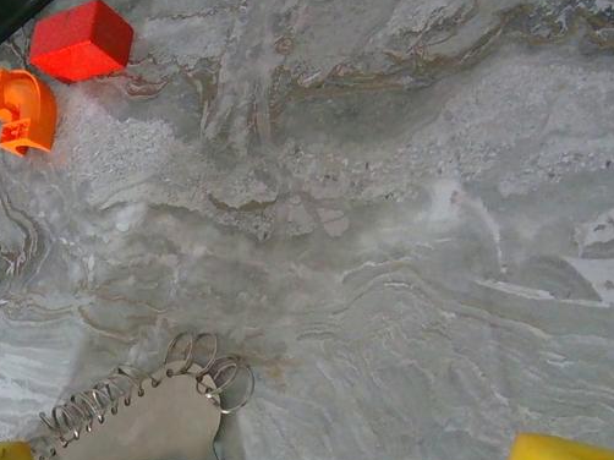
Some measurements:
What is the longest measurement of the red block at [82, 42]?
68 mm

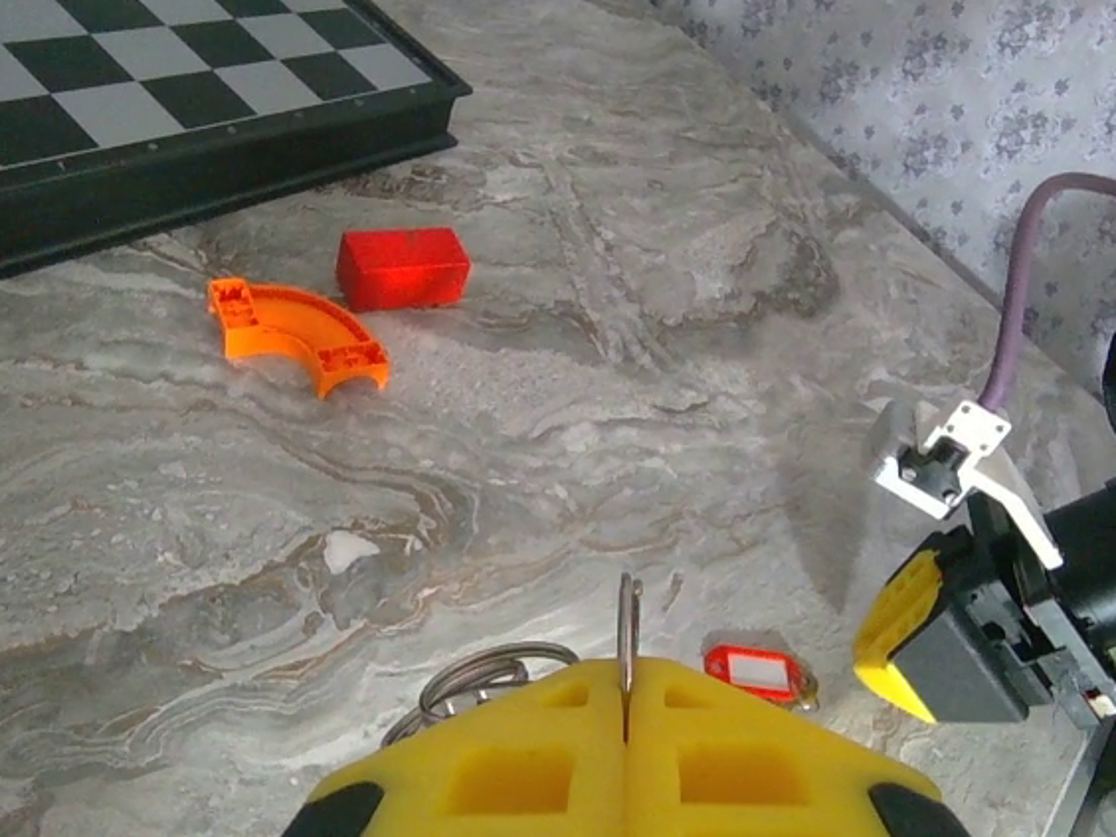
What is the longest measurement of the red rectangular block at [392, 270]?
66 mm

